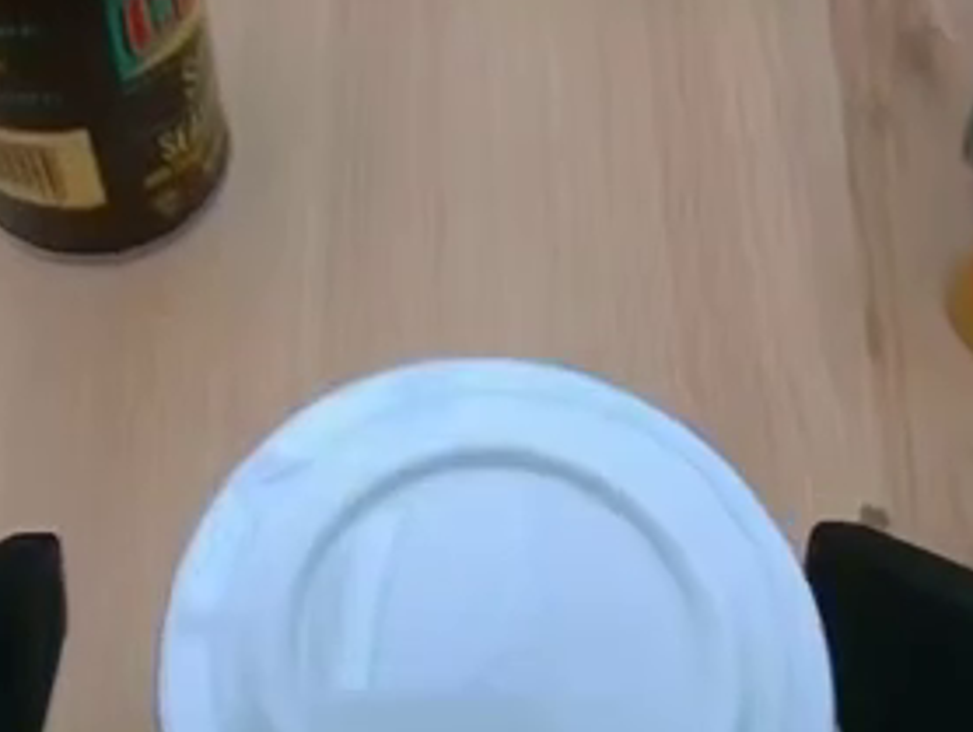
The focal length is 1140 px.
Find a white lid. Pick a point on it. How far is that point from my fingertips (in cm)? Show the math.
Where the fingertips would meet: at (453, 582), depth ≈ 11.0 cm
White lid: at (498, 670), depth ≈ 7.3 cm
Forward = object depth - fingertip depth = 7.3 - 11.0 = -3.7 cm
Right of the fingertips ≈ 0.0 cm
Down from the fingertips ≈ -0.1 cm
Total distance = √(forward² + right² + down²) = √((-3.7)² + 0.0² + (-0.1)²) = 3.7 cm
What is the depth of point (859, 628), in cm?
9.7
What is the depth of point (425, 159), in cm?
21.7
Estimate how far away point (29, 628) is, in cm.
9.5
